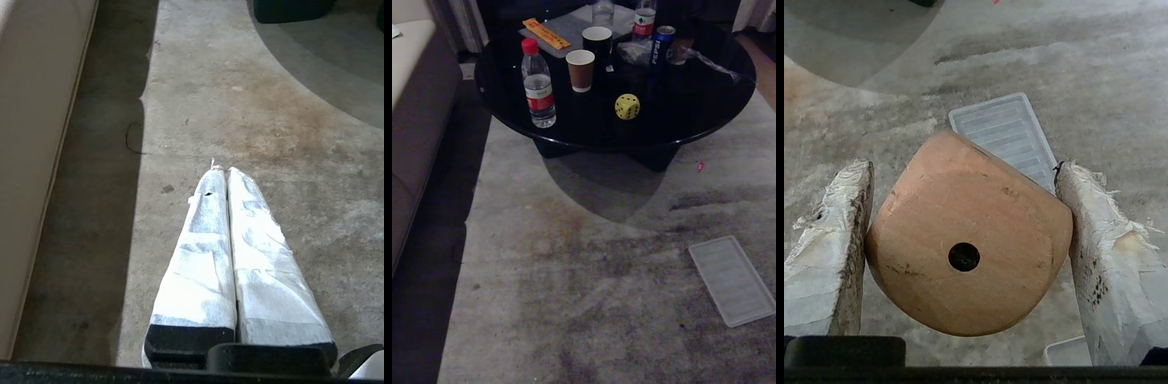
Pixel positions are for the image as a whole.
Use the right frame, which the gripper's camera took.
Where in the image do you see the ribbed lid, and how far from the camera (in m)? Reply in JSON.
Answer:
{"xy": [1004, 134], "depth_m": 0.780}

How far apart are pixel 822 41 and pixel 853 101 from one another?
0.746 feet

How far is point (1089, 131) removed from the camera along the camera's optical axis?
0.78 metres

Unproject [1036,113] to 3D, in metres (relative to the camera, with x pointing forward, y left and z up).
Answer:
(0.800, -0.132, 0.177)

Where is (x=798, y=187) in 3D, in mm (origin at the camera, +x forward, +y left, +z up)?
(736, 403, 11)

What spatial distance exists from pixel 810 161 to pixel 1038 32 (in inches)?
25.35

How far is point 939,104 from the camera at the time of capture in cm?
81.0

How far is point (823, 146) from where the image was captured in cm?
77.1

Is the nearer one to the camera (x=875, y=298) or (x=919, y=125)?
(x=875, y=298)

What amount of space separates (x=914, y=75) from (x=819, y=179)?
34.2 cm

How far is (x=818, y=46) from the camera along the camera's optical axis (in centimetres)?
88.1

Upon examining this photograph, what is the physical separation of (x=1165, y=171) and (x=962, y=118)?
437 mm

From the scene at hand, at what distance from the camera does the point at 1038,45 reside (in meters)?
0.87

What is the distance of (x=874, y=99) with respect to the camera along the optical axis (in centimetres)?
81.6

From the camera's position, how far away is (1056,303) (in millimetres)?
651

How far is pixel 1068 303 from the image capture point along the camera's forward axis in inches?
25.50

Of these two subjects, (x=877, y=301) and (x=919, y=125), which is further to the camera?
(x=919, y=125)

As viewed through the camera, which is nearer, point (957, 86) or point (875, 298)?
point (875, 298)
